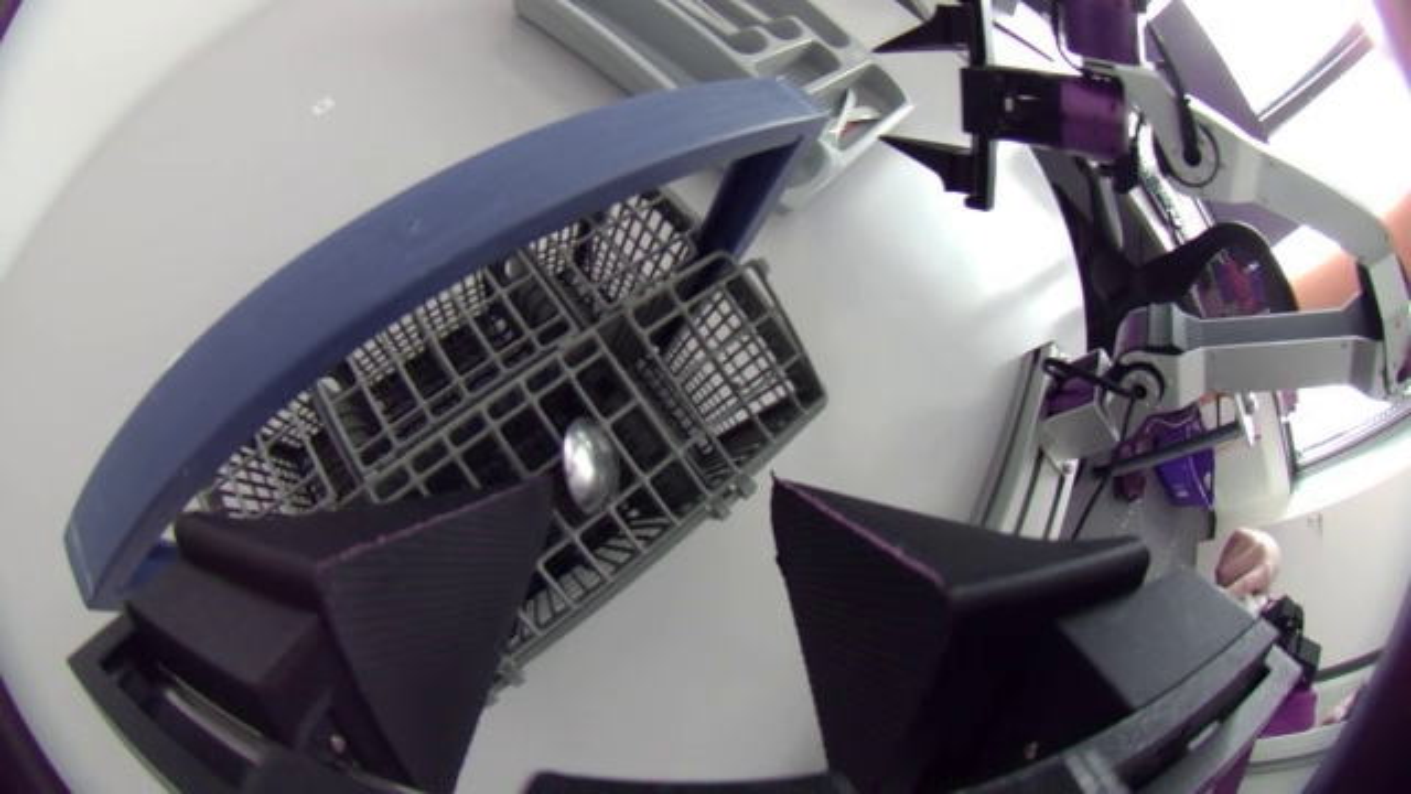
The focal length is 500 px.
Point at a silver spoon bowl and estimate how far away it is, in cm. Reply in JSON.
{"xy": [587, 459], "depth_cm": 13.3}
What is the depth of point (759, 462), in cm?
17.0
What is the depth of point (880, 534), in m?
0.062
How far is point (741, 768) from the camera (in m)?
0.230
